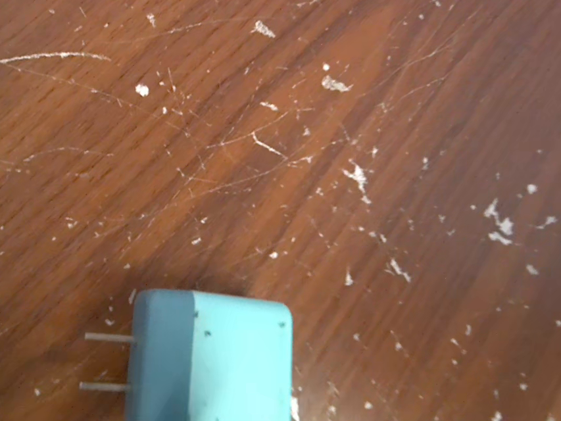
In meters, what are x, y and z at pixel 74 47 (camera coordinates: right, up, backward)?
(-0.074, 0.055, -0.144)

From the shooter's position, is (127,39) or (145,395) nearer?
(145,395)

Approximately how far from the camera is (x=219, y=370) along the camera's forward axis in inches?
4.85

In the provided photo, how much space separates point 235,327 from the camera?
0.417 ft

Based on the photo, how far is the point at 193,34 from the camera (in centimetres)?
16.6

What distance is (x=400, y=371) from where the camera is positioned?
18.2cm

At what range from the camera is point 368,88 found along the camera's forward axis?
0.198 meters

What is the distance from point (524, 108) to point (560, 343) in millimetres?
97

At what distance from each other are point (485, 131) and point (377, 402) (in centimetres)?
12.0

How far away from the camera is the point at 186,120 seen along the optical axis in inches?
6.27

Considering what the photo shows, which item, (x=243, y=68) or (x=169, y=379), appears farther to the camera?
(x=243, y=68)

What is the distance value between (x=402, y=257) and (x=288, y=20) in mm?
100

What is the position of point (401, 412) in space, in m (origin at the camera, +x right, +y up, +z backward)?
(0.041, -0.068, -0.179)

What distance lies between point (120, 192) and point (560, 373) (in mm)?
191

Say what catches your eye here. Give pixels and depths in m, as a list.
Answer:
- teal plug (206,370): 0.121 m

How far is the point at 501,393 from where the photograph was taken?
0.659 ft

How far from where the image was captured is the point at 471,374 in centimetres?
19.6

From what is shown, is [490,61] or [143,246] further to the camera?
[490,61]
